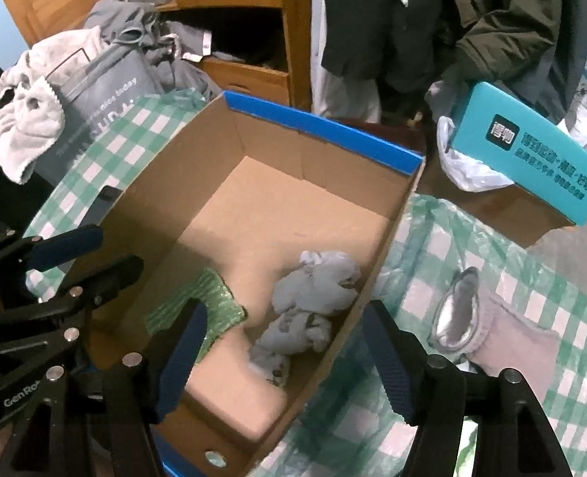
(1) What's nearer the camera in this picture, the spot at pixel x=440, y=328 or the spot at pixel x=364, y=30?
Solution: spot at pixel x=440, y=328
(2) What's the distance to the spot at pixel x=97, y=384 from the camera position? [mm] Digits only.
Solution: 61
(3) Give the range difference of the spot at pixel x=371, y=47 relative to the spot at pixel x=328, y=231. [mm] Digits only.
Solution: 102
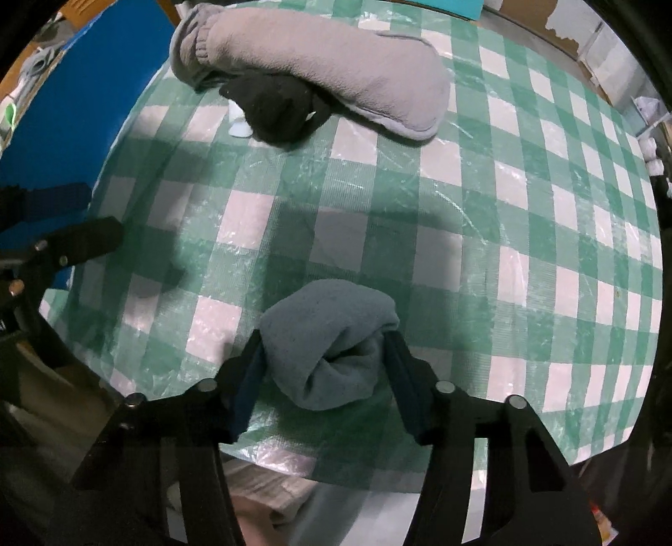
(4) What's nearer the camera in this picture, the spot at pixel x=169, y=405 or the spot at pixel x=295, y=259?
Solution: spot at pixel x=169, y=405
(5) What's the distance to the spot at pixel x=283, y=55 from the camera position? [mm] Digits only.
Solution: 108
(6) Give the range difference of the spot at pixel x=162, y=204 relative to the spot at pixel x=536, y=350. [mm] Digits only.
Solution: 29
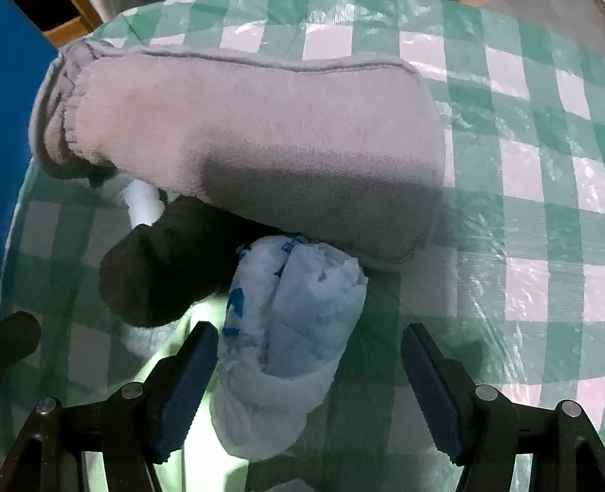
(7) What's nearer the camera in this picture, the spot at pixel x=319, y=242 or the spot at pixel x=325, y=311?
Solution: spot at pixel x=325, y=311
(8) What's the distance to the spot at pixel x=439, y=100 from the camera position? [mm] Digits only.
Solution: 159
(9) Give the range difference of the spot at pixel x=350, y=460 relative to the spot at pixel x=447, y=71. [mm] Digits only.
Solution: -35
